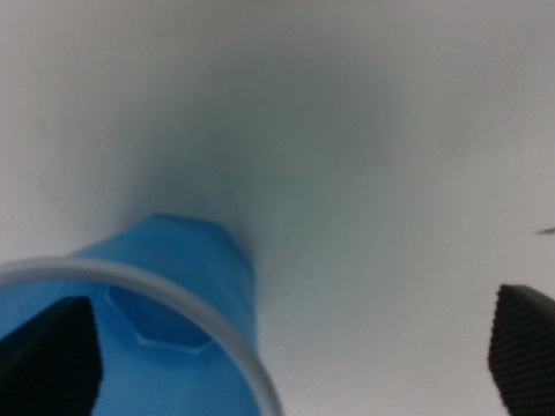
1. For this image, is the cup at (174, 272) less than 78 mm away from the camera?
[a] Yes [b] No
b
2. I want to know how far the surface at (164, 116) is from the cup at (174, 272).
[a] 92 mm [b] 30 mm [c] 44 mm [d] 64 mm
c
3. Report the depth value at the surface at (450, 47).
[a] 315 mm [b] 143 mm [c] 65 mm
b
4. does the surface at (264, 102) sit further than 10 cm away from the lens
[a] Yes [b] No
a
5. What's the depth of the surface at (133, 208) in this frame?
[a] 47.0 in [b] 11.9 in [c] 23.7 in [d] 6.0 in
d
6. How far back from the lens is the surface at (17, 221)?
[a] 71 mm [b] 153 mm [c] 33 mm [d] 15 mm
b
